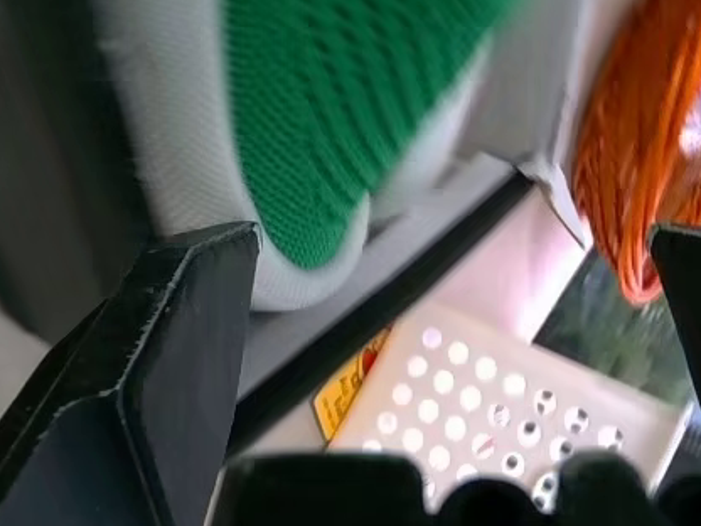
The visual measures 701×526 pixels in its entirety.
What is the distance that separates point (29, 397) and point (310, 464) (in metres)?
0.027

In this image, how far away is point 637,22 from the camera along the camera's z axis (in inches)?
13.75

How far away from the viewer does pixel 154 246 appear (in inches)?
3.31

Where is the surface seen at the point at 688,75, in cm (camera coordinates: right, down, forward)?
(16.6, -9.2, 30.7)

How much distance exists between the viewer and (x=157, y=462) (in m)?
0.067

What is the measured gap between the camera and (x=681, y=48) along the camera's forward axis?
31.0cm

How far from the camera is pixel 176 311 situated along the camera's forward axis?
2.79 inches

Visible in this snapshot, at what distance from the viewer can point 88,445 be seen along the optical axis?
62 millimetres

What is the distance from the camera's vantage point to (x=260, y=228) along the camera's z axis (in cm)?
10.5

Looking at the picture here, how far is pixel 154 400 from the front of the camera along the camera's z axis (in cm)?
6.5

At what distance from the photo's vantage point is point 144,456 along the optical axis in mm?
65

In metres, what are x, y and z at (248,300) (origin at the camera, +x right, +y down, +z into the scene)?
(-0.015, 0.005, 0.099)

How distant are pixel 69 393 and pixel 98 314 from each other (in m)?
0.013

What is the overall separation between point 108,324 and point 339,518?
0.032 m

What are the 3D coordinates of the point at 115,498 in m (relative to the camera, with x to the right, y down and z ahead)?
(-0.022, 0.022, 0.066)
